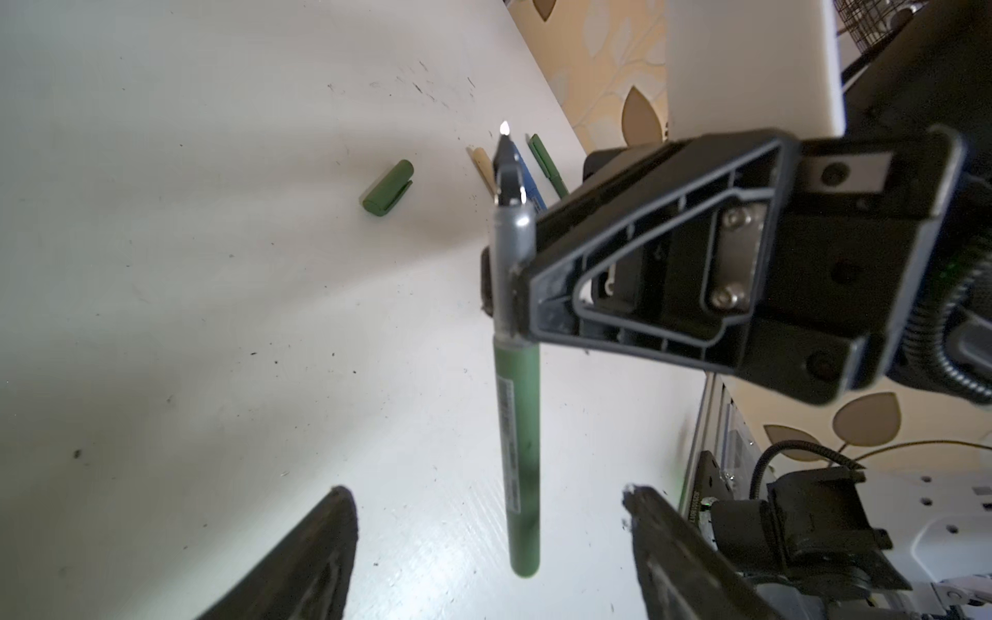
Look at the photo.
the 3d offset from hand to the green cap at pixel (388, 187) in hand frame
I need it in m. 0.075 to the left, then 0.049 up, then 0.202 forward
